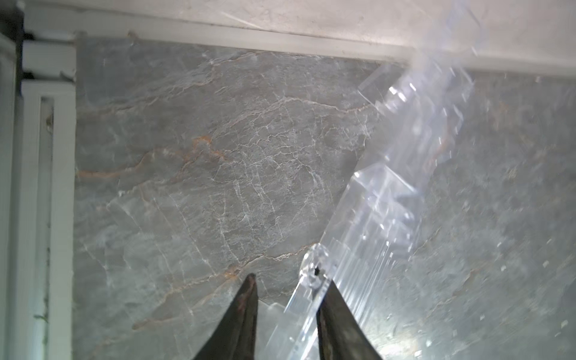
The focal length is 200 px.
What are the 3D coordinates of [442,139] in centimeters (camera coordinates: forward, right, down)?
(22.4, 17.3, -3.5)

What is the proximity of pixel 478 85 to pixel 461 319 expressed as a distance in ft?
0.824

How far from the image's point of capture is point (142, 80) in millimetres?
154

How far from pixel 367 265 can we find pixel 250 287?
144 mm

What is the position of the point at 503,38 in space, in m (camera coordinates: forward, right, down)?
(0.240, 0.259, -0.149)

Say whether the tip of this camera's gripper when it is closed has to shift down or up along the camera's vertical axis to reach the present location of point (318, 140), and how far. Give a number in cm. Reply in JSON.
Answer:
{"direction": "up", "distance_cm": 7.8}

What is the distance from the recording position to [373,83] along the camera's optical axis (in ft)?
0.682

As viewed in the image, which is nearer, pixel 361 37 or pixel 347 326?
pixel 347 326

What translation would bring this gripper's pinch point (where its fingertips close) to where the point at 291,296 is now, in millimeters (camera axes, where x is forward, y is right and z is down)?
(71, 3, 46)

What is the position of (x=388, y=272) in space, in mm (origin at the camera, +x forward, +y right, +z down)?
(191, 96, 89)

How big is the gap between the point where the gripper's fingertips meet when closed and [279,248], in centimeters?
7.3

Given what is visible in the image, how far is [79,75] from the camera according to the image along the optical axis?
144 mm

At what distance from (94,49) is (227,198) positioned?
0.141 metres

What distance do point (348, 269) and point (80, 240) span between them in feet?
0.666

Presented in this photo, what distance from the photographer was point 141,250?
0.143 metres

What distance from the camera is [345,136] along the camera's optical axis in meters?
0.193

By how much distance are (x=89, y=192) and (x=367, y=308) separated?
23.7cm

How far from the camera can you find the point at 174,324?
14.4cm

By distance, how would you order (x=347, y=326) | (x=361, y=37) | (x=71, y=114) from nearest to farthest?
1. (x=347, y=326)
2. (x=71, y=114)
3. (x=361, y=37)

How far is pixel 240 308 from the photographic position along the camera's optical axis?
7.0 centimetres

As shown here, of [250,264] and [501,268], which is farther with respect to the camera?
[501,268]

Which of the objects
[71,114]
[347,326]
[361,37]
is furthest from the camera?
[361,37]

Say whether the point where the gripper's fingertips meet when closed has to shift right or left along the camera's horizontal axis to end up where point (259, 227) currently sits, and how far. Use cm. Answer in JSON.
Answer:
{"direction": "left", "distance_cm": 2.3}

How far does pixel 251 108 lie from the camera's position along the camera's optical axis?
0.173 meters

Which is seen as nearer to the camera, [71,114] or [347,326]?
[347,326]

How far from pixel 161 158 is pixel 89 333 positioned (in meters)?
0.116

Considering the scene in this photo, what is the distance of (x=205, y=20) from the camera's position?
0.565ft
